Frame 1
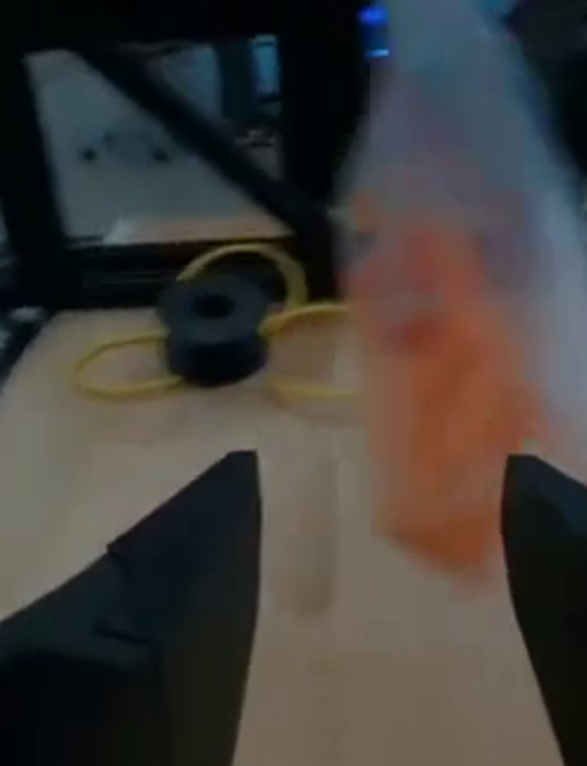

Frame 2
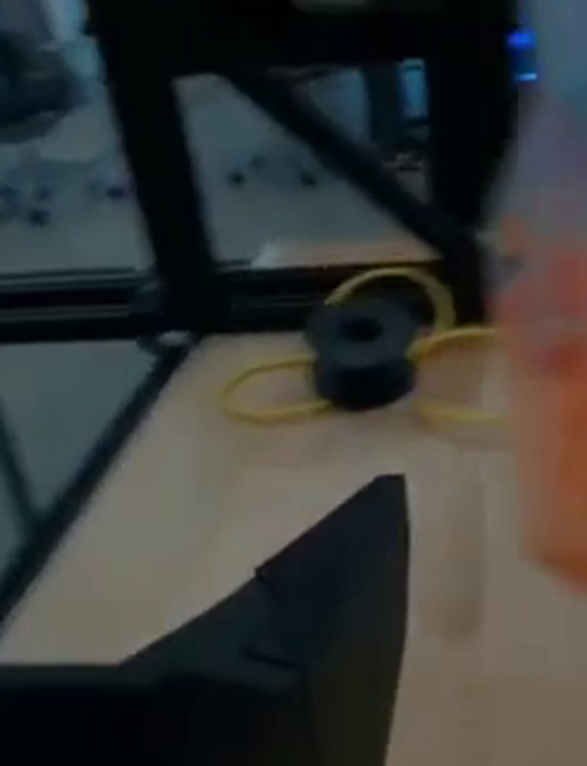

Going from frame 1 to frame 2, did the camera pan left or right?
left
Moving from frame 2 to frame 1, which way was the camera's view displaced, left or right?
right
